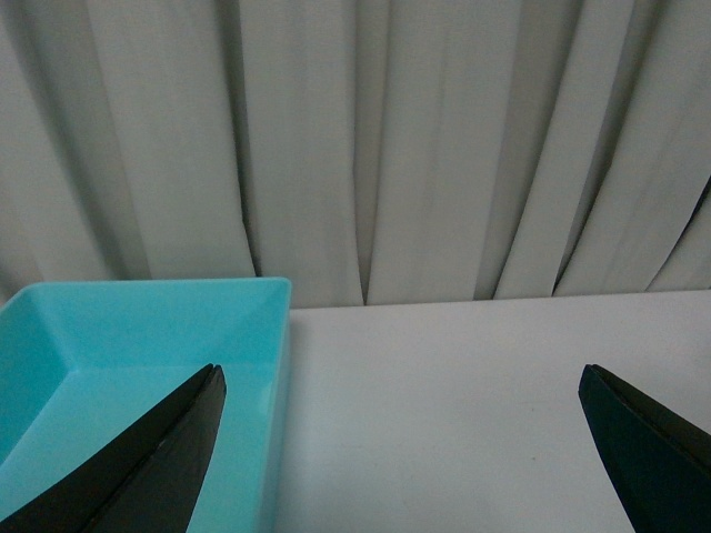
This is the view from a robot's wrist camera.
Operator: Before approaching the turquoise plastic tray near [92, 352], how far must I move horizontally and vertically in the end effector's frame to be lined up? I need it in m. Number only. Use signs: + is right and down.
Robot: [-0.273, 0.222]
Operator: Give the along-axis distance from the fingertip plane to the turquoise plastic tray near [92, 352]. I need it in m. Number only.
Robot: 0.267
